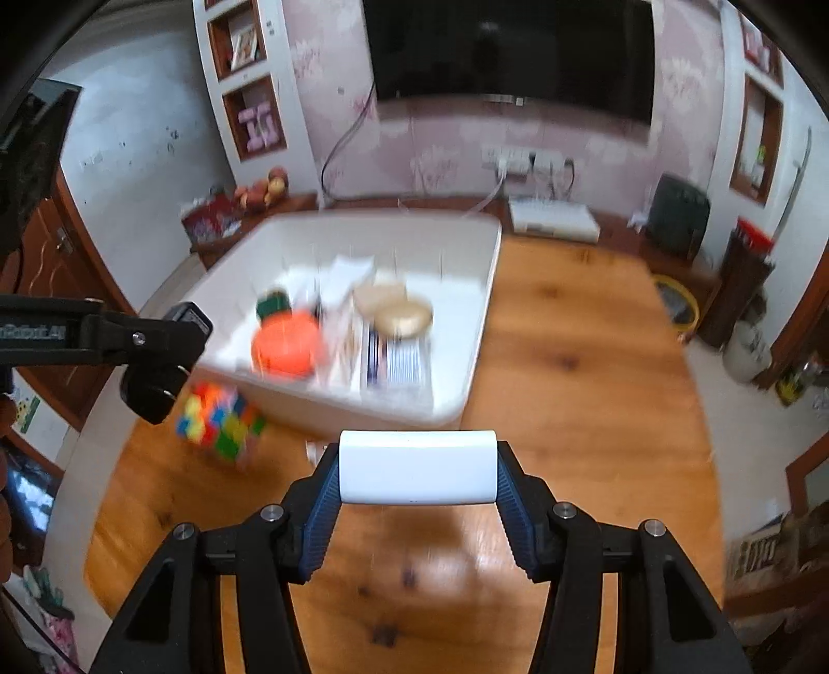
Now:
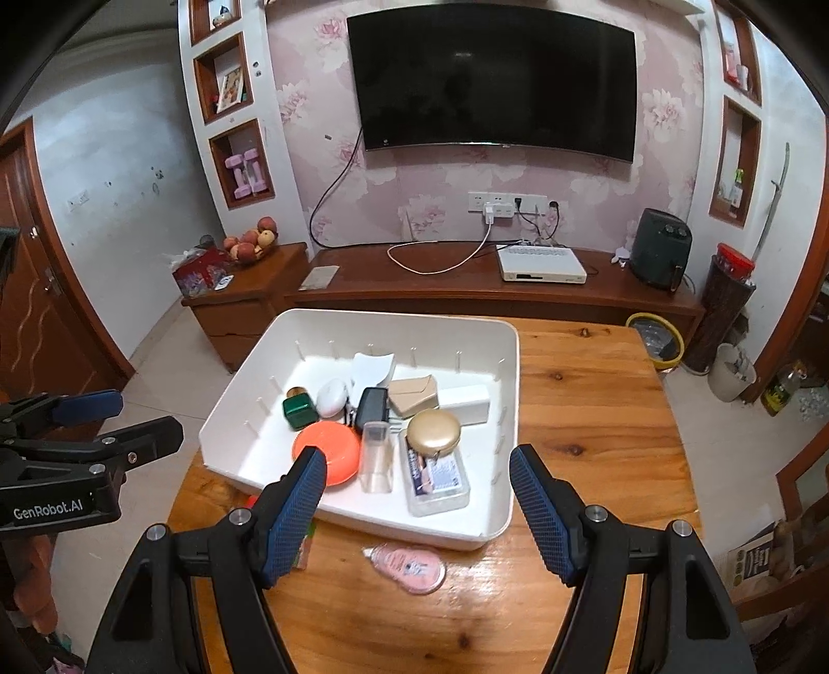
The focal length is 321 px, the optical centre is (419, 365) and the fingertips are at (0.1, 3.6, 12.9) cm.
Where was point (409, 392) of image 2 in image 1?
[382, 289]
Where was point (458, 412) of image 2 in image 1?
[430, 306]
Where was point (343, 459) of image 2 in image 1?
[300, 346]
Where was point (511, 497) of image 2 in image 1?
[472, 373]
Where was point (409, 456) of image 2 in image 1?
[369, 346]
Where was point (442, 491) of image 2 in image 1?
[402, 387]
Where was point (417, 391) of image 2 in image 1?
[391, 288]
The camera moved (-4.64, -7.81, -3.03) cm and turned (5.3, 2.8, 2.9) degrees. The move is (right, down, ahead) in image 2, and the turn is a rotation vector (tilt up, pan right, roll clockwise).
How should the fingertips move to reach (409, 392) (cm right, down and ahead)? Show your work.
Same point in image 1: (382, 289)
Lens distortion: small
Corrected for the turn = (382, 289) rotated by (-5.3, -2.8, -2.9) degrees = (364, 322)
Shift in y = 322 - 392 = -70 px
Pixels from centre = 322 - 365 = -43 px
Depth = (focal length · move down - pixels from centre · move ahead) / shift = (321 · (-7.81) - (-43) · (-3.03)) / (-70) = (-2507.01 - 130.29) / (-70) = -2637.3 / (-70) = 37.7 cm
Right of the camera = (x - centre x) · depth / focal length = (409 - 419) · 37.7 / 321 = -1.2 cm
Down from the camera = (y - centre y) · depth / focal length = (392 - 365) · 37.7 / 321 = 3.2 cm
Offset = (right, down, depth) - fingertips = (-1.2, 3.2, 37.7) - (0.1, 3.6, 12.9) = (-1.3, -0.4, 24.8) cm
Between the fingers? no
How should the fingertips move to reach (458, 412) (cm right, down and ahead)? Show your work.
Same point in image 1: (430, 306)
Lens distortion: small
Corrected for the turn = (430, 306) rotated by (-5.3, -2.8, -2.9) degrees = (412, 336)
Shift in y = 336 - 412 = -76 px
Pixels from centre = 336 - 365 = -29 px
Depth = (focal length · move down - pixels from centre · move ahead) / shift = (321 · (-7.81) - (-29) · (-3.03)) / (-76) = (-2507.01 - 87.87) / (-76) = -2594.88 / (-76) = 34.1 cm
Right of the camera = (x - centre x) · depth / focal length = (458 - 419) · 34.1 / 321 = 4.1 cm
Down from the camera = (y - centre y) · depth / focal length = (412 - 365) · 34.1 / 321 = 5.0 cm
Offset = (right, down, depth) - fingertips = (4.1, 5.0, 34.1) - (0.1, 3.6, 12.9) = (4.0, 1.4, 21.2) cm
Between the fingers? no
